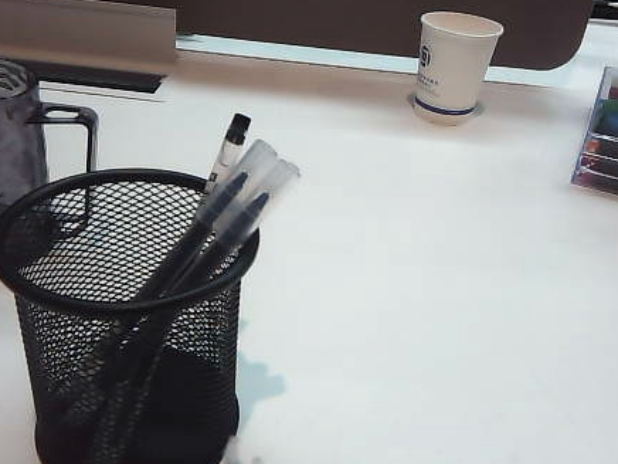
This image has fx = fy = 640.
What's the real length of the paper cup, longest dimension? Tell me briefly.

The overall length of the paper cup works out to 0.102m.

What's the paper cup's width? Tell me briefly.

In reality, the paper cup is 0.059m wide.

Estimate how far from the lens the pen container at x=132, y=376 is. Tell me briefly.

The estimated depth of the pen container at x=132, y=376 from the camera is 0.215m.

